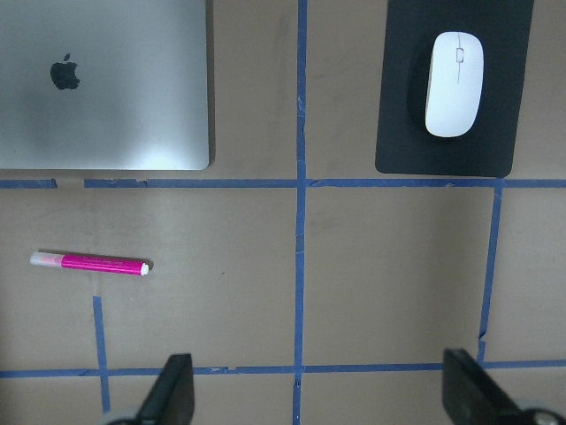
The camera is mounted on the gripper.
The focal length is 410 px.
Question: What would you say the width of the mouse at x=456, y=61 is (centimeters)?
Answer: ~6.0 cm

